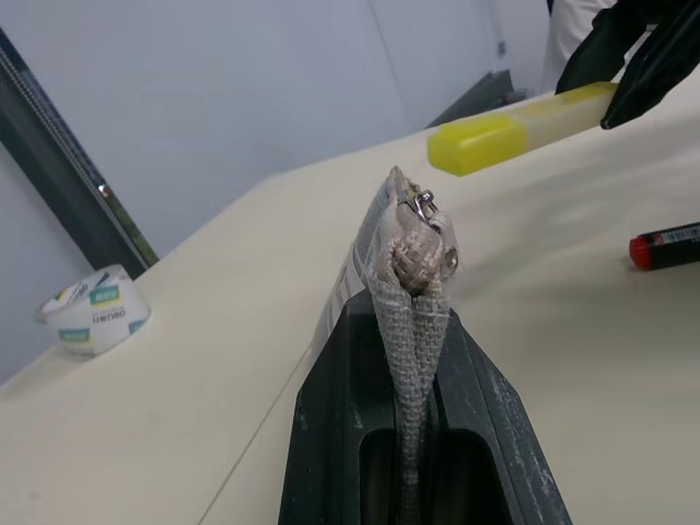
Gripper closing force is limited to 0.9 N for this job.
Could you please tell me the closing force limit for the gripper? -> 0.9 N
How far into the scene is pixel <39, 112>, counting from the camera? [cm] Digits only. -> 74.1
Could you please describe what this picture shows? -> A black gripper holds a grey woven fabric item with a metal zipper part above a pale tabletop, with a roll of tape on the left, and a dark marker with a red end and a black-gripped or gloved hold on a yellow object on the right.
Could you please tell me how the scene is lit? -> Fairly even, soft indoor light
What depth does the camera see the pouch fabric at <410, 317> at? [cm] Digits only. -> 6.6
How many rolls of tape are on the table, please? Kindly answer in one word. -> One
